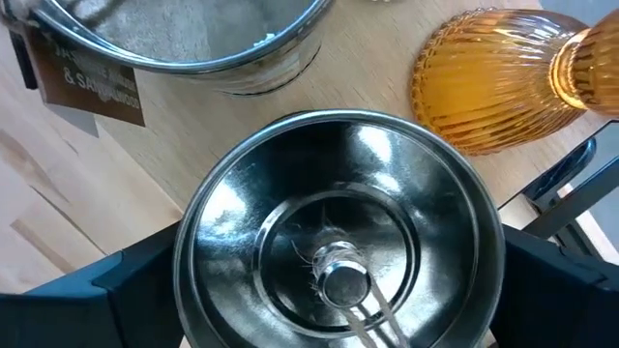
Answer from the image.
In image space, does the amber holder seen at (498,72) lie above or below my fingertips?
The amber holder seen at (498,72) appears above the fingertips in the picture.
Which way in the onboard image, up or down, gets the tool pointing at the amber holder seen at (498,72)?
Up in the wrist-cam view.
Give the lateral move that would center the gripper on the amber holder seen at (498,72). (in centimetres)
5.9 cm right, roughly.
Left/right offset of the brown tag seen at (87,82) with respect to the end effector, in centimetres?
Roughly 6.7 cm left.
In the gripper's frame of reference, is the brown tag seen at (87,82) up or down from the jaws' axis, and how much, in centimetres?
Shift 5.0 cm up to line up.
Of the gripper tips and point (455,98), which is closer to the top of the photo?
Point (455,98) is closer to the top edge than the gripper tips.
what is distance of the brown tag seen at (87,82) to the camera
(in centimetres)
It's 7.9 cm away.
